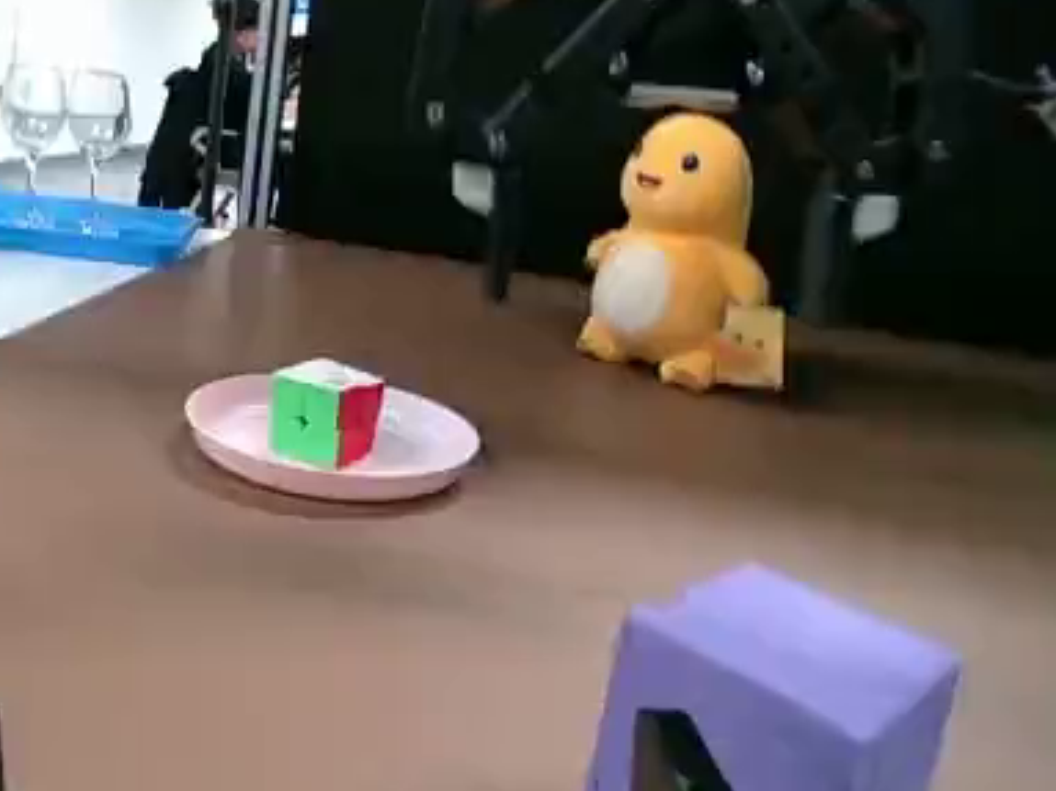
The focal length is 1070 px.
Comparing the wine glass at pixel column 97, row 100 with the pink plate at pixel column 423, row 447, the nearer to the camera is the pink plate.
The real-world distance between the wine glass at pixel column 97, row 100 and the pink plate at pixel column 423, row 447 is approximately 85 centimetres.
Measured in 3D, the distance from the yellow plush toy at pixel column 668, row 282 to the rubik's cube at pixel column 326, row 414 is 43 centimetres.
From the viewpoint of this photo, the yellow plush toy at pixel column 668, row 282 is 94 centimetres away.
